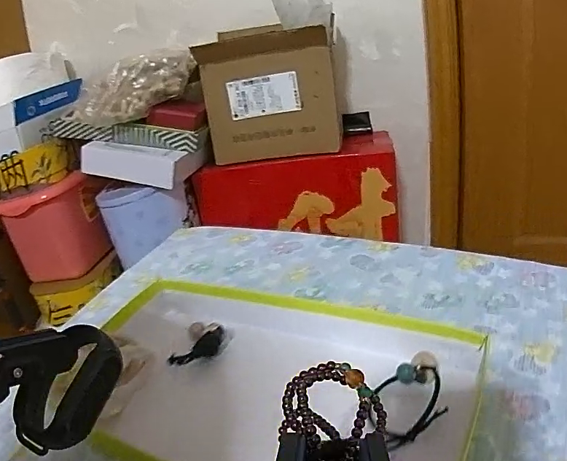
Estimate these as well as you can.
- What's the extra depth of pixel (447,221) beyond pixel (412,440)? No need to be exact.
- Roughly 0.78 metres.
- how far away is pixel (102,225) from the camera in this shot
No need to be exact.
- 0.94 metres.
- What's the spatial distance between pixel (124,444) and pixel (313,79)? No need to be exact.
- The distance is about 0.71 metres.
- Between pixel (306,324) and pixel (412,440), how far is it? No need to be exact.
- Estimated: 0.12 metres.
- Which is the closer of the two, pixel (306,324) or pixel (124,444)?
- Pixel (124,444) is nearer the lens.
